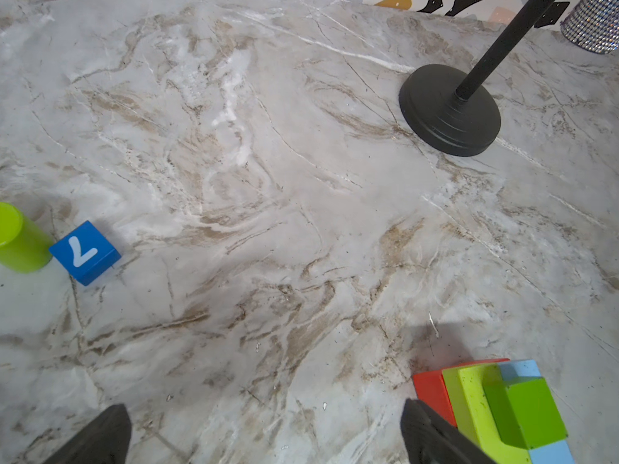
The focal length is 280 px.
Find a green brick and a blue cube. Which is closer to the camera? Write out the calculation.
Green brick: pixel (531, 427), depth ~ 15.0 cm
Blue cube: pixel (86, 253), depth ~ 18.8 cm
Comparison: 15.0 < 18.8
Closer: green brick
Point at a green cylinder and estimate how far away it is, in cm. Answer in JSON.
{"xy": [0, 232], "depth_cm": 16.2}
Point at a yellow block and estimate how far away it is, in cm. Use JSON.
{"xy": [464, 379], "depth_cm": 17.0}
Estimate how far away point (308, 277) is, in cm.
22.4
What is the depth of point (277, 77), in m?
0.296
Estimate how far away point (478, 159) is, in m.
0.305
